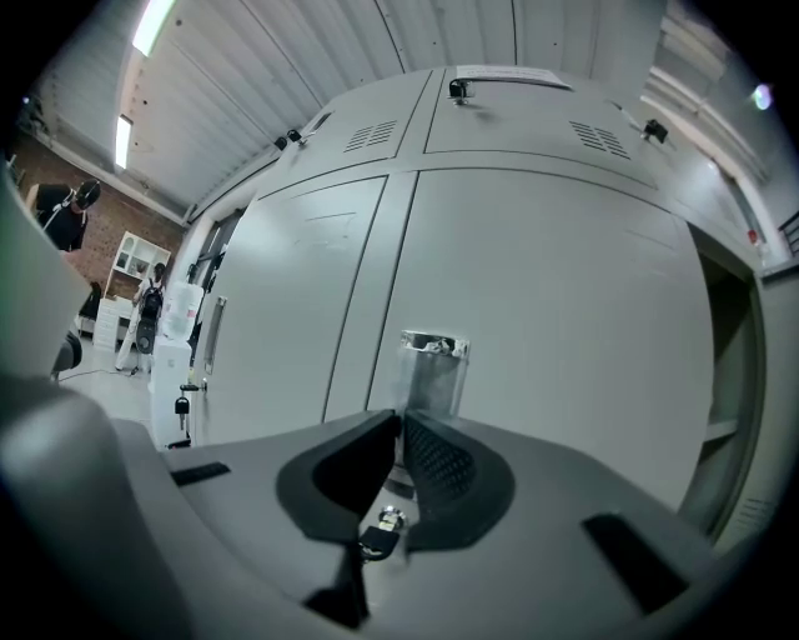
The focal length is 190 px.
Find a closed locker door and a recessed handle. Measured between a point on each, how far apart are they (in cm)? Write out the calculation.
Closed locker door: pixel (563, 313), depth ≈ 9.2 cm
Recessed handle: pixel (432, 364), depth ≈ 10.6 cm
Gap in the image plane ≈ 8.4 cm
Depth gap = 10.6 - 9.2 = 1.4 cm
Distance = √(gap in the image plane² + depth gap²) = √(8.4² + 1.4²) = 8.5 cm
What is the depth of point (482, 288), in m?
0.110
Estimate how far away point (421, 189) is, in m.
0.143
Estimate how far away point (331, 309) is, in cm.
14.1
